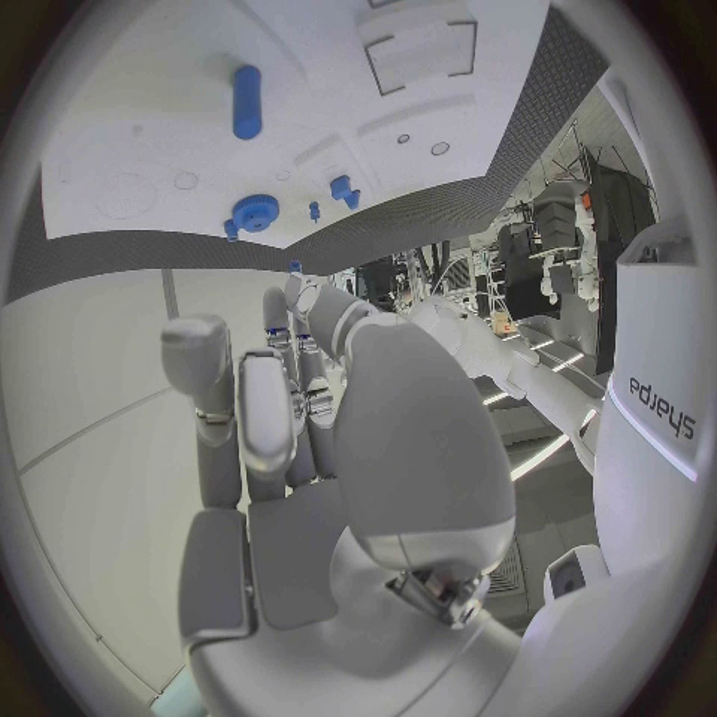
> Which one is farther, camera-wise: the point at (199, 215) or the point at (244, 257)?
The point at (244, 257)
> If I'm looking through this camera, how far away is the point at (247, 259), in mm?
Roughly 379mm
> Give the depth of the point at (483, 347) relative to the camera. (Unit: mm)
Roughly 380mm
